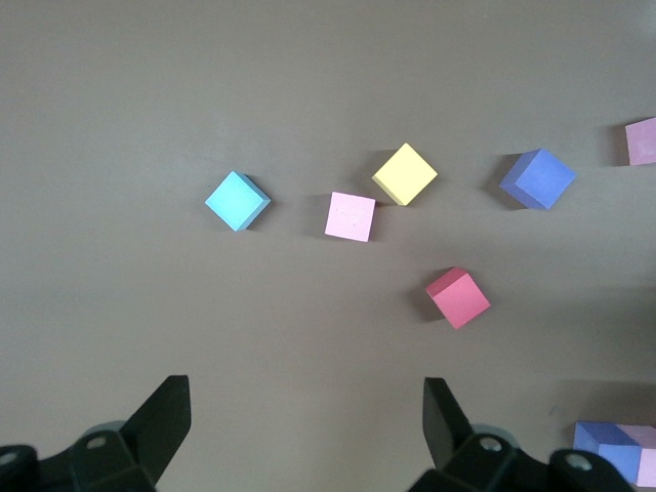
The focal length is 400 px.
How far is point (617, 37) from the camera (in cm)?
56.8
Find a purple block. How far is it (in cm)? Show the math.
Location: (641, 133)
Edges: (640, 122), (640, 164)
Apparent size = 164 − 122 = 42 px
True size ≈ 5.9 cm
Depth = focal length × true size / apparent size = 400 × 5.9 / 42 = 56.2 cm
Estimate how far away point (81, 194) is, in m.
0.619
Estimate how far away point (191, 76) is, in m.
0.592
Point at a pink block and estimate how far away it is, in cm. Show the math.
Location: (456, 294)
Edges: (442, 275), (473, 318)
Apparent size = √((473 − 442)² + (318 − 275)²) = 53 px
True size ≈ 7.5 cm
Depth = focal length × true size / apparent size = 400 × 7.5 / 53 = 56.6 cm
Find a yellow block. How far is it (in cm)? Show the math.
Location: (406, 173)
Edges: (387, 192), (421, 158)
Apparent size = √((421 − 387)² + (192 − 158)²) = 48 px
True size ≈ 6.5 cm
Depth = focal length × true size / apparent size = 400 × 6.5 / 48 = 54.2 cm
